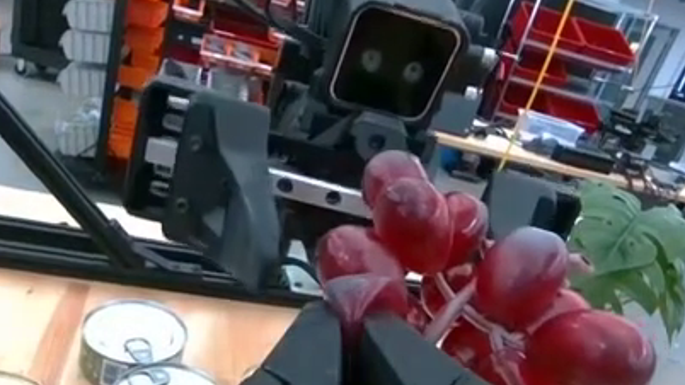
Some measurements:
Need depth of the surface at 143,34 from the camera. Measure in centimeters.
~227.0 cm
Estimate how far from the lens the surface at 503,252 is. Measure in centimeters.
~13.4 cm
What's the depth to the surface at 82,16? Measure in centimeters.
~225.8 cm
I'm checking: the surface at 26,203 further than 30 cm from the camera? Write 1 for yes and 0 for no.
1
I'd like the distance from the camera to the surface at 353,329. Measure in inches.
~3.6 in
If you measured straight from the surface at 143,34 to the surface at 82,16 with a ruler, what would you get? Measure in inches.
~10.9 in
